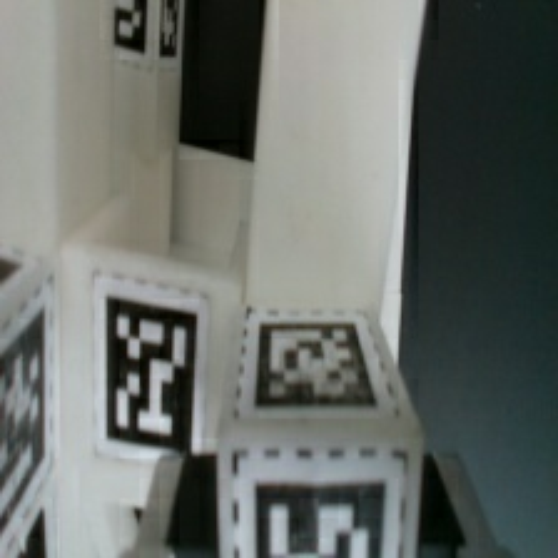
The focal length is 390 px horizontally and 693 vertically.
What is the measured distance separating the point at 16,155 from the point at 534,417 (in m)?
0.23

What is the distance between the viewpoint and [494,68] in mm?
175

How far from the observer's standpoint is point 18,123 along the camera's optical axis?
0.336ft

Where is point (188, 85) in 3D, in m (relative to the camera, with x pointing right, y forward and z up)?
(-0.042, 0.176, 0.047)

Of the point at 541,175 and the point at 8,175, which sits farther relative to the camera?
the point at 541,175

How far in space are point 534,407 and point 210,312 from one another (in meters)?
0.18

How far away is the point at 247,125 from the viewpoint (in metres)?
0.18

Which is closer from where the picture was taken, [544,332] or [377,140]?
[377,140]

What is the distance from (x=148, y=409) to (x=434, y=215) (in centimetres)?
13.6

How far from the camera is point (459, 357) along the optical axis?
19.6cm

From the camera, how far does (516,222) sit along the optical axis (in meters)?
0.19

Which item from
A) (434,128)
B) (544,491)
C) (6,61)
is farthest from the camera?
(544,491)

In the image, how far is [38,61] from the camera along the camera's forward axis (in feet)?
0.33

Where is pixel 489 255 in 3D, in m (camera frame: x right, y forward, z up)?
(0.098, 0.188, 0.005)

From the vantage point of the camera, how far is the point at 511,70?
176mm

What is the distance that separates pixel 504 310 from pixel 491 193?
0.03 m

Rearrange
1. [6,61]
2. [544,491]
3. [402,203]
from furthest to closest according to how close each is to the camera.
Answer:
[544,491] → [402,203] → [6,61]

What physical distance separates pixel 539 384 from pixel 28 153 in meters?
0.22

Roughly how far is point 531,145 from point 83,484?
198 millimetres

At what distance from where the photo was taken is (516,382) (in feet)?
0.65

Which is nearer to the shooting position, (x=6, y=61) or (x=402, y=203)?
(x=6, y=61)

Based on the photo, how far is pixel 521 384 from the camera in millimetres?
199

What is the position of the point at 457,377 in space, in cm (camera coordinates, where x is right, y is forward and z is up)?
(8.7, 19.8, -2.9)
